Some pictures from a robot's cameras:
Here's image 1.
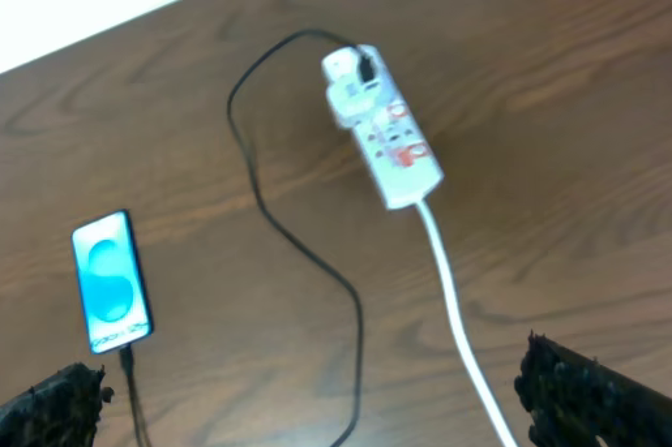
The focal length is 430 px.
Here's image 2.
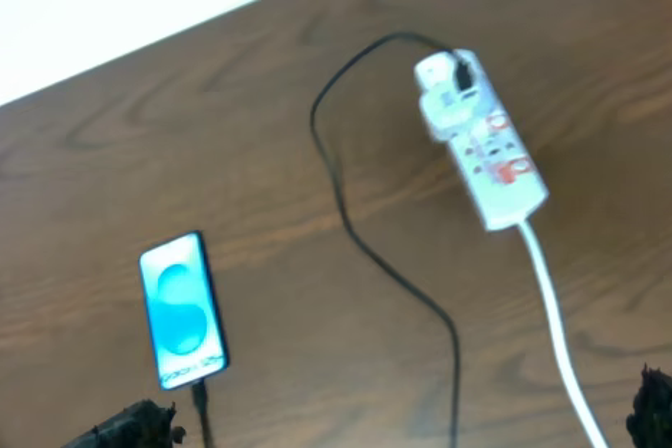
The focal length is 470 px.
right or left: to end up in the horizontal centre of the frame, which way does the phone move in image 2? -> Right
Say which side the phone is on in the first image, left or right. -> Left
